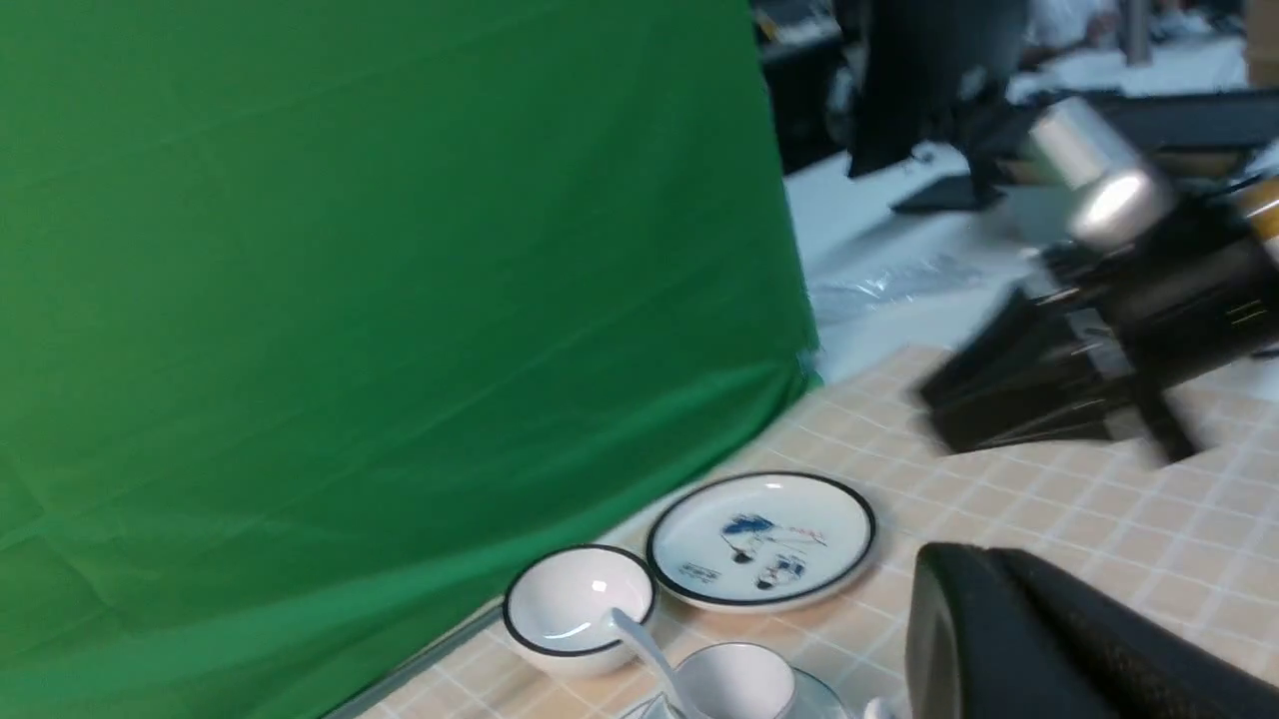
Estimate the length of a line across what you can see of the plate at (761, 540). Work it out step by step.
Real size ≈ 18.3 cm
Edges: (646, 549), (875, 536)
Size in the image = √((875 - 646)² + (549 - 536)²) = 229 px
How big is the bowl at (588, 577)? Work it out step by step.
Real size ≈ 10.8 cm
Edges: (503, 610), (654, 610)
Size in the image = 654 - 503 = 151 px
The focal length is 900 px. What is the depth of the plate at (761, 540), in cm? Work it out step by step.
Depth = focal length × real size / size in the image = 900 × 18.3 / 229 = 71.9 cm
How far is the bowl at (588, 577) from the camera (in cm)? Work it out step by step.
Depth = focal length × real size / size in the image = 900 × 10.8 / 151 = 64.4 cm
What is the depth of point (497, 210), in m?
0.704
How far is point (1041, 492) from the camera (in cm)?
75.4
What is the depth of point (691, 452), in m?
0.882
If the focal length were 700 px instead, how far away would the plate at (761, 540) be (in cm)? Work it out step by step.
Depth = focal length × real size / size in the image = 700 × 18.3 / 229 = 55.9 cm
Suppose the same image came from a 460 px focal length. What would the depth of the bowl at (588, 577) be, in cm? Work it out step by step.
Depth = focal length × real size / size in the image = 460 × 10.8 / 151 = 32.9 cm
